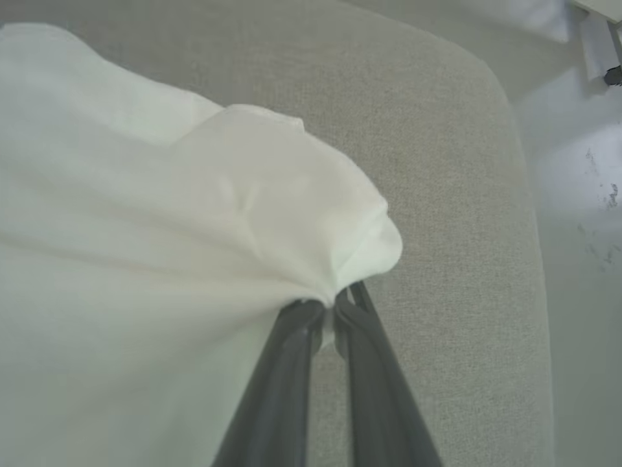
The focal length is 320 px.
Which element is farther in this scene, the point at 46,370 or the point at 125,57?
the point at 125,57

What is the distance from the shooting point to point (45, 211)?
15.3 centimetres

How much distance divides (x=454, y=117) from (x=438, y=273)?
13.4cm

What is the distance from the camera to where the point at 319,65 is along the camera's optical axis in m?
0.23

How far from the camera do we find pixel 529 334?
248 mm

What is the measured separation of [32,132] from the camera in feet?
0.50

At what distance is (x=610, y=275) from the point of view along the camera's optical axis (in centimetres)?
71.4

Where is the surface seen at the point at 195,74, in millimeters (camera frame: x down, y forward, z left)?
(-97, 194, 70)

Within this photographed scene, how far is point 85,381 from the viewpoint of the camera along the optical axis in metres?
0.14

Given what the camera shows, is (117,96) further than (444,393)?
No

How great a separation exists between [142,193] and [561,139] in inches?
39.99

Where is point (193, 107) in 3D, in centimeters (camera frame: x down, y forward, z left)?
(-7.1, 18.0, 6.6)

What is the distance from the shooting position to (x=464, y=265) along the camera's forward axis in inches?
9.19

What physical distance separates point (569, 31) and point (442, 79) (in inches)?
42.27

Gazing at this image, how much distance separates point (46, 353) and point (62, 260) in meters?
0.04

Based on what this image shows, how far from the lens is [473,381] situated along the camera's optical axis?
218 millimetres

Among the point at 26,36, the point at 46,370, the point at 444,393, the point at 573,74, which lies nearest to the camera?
the point at 46,370

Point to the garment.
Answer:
[115, 259]
